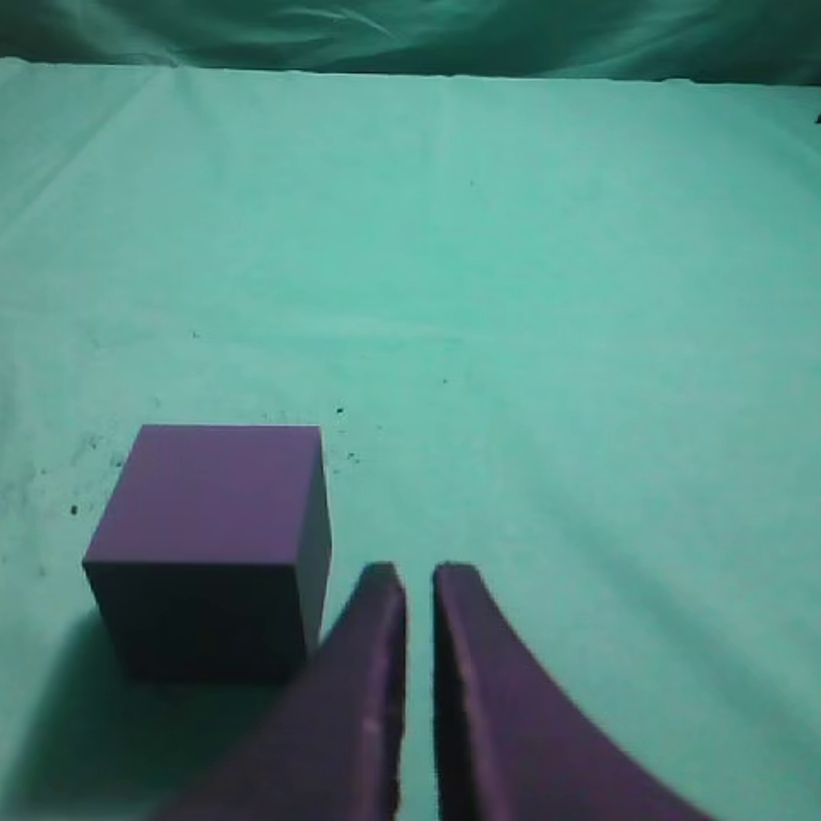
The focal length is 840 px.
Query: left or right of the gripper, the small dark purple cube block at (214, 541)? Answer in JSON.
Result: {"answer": "left"}
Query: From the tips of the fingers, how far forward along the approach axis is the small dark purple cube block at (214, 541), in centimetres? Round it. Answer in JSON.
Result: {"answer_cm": 8}
